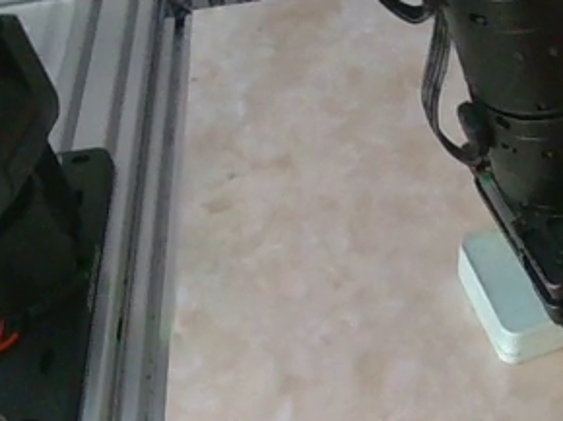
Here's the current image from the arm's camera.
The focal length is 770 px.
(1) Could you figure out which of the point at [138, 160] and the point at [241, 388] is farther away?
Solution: point at [138, 160]
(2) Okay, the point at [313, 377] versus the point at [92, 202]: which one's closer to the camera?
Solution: point at [313, 377]
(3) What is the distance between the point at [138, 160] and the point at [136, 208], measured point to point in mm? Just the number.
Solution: 43
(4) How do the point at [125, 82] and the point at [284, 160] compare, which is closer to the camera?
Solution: point at [284, 160]
